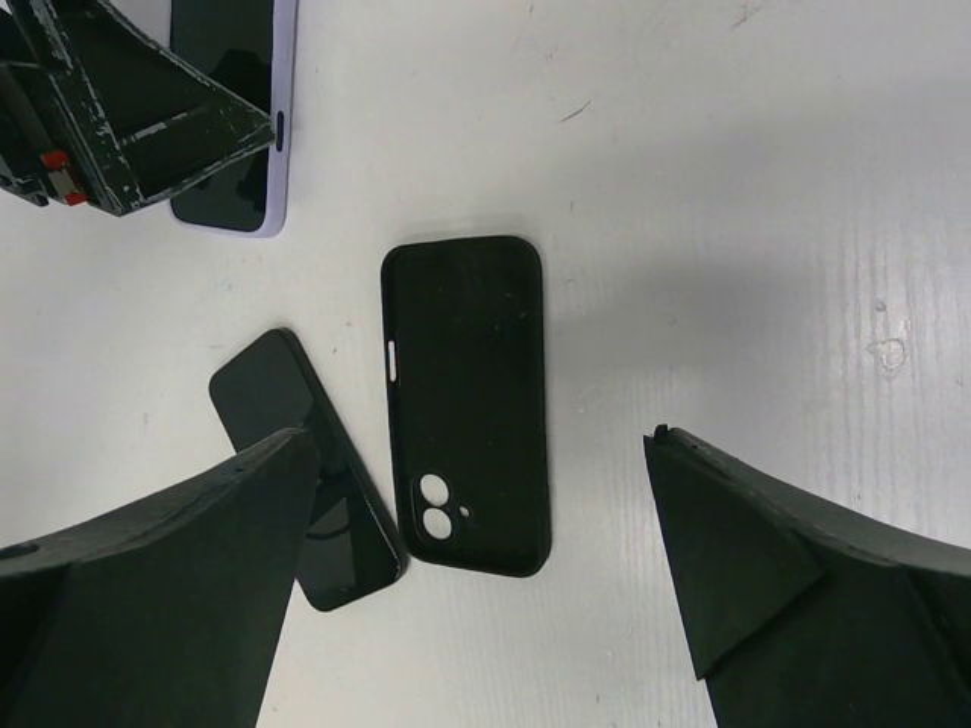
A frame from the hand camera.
Q1. Report the vector from the camera to the black phone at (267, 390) as three numbers in cm, with axes x right, y down, z forward.
A1. (-11.8, 1.2, 31.6)

